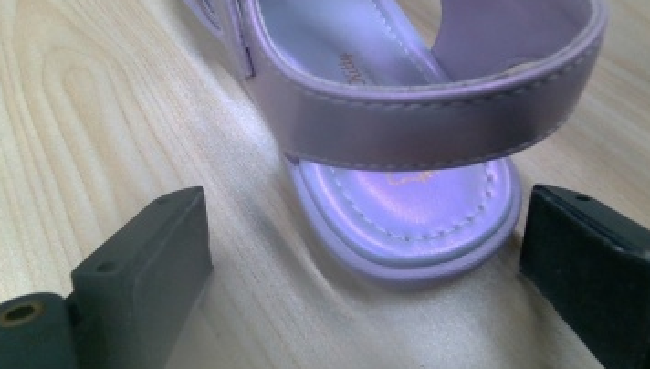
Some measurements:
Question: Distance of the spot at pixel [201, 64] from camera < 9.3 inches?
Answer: yes

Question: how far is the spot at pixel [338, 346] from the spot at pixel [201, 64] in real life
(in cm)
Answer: 10.2 centimeters

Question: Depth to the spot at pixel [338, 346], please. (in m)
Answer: 0.091 meters

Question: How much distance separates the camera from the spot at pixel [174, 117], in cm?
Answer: 12.5 centimeters

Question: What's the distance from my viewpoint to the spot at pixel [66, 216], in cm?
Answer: 10.9 centimeters

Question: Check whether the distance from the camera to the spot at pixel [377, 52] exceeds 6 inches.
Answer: no

